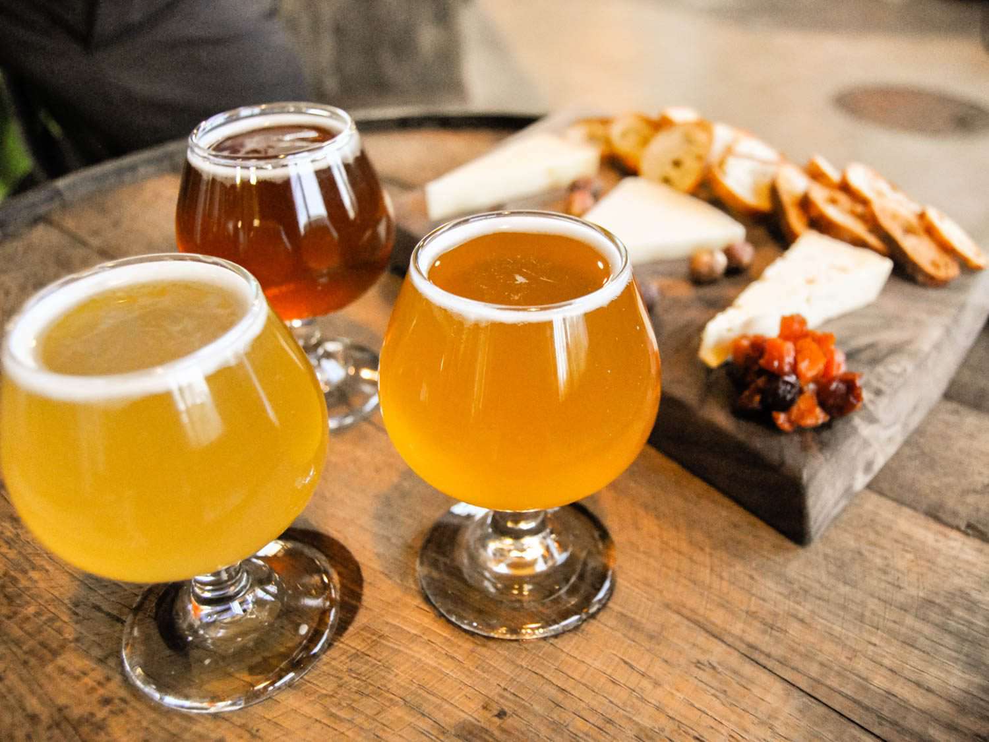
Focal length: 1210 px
Operator: Depth of the beer glass @ x=517, y=413 from the viewer? Use centimetres.
Robot: Approximately 30 cm
Operator: How far from the camera would you say the white cheese wedge @ x=798, y=291 is? Use centimetres.
Robot: Approximately 43 cm
Operator: Need depth of the glass rim @ x=523, y=310 from the camera. Use centimetres.
Robot: Approximately 29 cm
